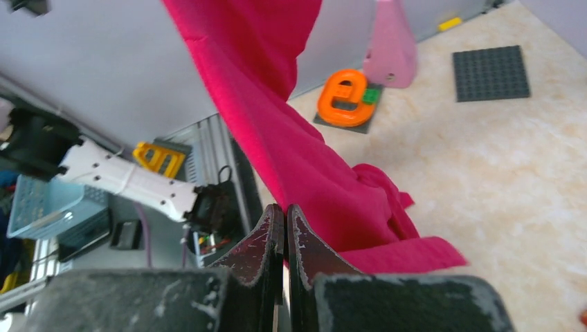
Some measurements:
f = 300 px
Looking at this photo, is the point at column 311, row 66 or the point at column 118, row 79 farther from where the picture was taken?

The point at column 311, row 66.

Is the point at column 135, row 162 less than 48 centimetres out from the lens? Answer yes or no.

No.

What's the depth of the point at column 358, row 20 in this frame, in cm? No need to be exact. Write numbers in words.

Sixty-eight centimetres.

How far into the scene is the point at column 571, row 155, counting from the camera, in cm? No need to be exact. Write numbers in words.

Fifty-one centimetres.

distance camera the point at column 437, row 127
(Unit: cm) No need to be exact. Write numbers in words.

Sixty centimetres.

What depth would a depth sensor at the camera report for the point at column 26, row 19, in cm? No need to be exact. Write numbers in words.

Forty-nine centimetres.

